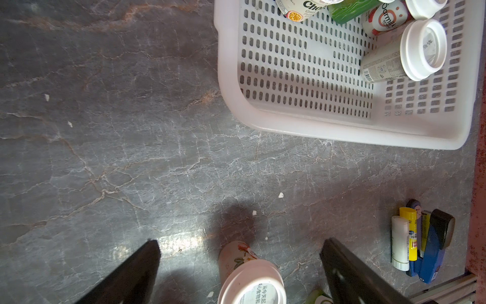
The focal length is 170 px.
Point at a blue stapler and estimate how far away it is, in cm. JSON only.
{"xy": [424, 267], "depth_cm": 34.9}
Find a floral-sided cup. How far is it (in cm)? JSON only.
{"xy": [237, 253], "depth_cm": 20.8}
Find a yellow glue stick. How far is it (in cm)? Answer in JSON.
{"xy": [407, 212], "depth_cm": 34.0}
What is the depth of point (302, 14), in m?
0.223
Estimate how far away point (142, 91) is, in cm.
19.3
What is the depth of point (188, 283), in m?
0.220
